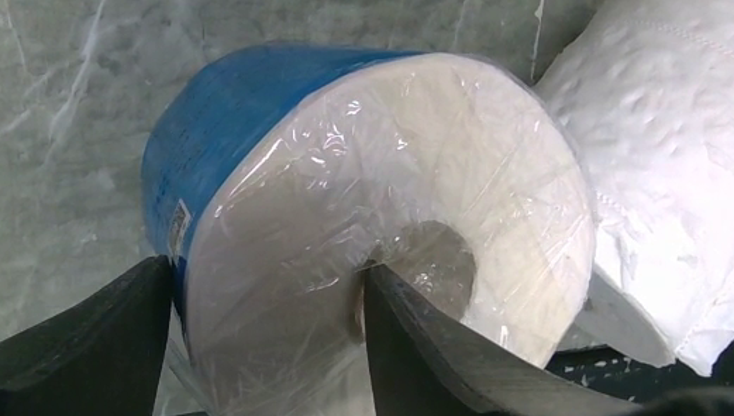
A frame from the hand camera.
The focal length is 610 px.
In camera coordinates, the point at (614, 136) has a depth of 20.1 centimetres.
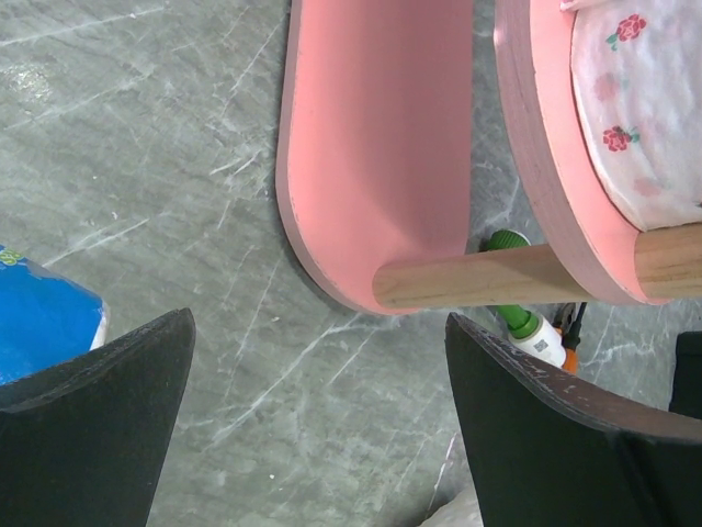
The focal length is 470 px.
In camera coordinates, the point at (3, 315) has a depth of 13.8 centimetres.
